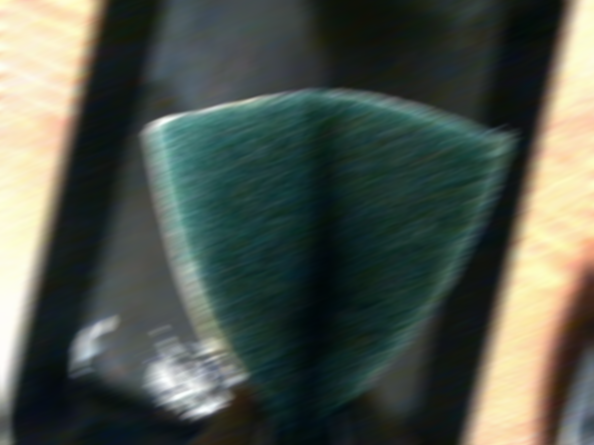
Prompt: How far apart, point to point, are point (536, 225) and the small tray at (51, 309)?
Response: about 9.4 inches

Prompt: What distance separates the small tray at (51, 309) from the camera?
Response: about 6.6 inches

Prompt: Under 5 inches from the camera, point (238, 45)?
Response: nope

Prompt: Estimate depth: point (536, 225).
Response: about 8.3 inches

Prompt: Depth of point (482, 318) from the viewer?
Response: about 6.9 inches

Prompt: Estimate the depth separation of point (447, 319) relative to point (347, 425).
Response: about 5.3 inches

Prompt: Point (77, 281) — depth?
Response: about 7.1 inches

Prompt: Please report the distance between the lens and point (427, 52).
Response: about 8.0 inches

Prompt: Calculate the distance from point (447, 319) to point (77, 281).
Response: about 6.9 inches

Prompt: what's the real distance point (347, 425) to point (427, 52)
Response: about 7.6 inches

